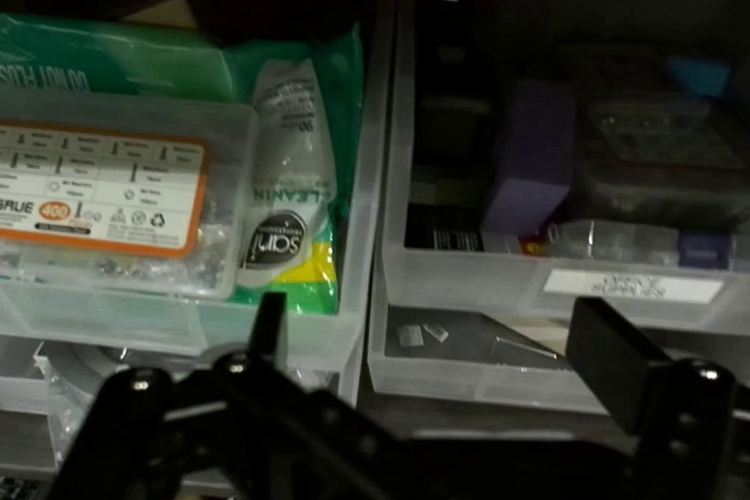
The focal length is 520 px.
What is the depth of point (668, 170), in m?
0.341
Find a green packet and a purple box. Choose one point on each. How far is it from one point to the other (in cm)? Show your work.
Green packet: pixel (293, 141), depth ≈ 27.8 cm
Purple box: pixel (529, 155), depth ≈ 32.2 cm
Difference across the image ≈ 14.2 cm
Depth difference = 32.2 − 27.8 = 4.4 cm
Straight-line distance = √(difference across the image² + depth difference²) = √(14.2² + 4.4²) = 14.9 cm
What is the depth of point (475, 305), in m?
0.325
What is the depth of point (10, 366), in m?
0.381
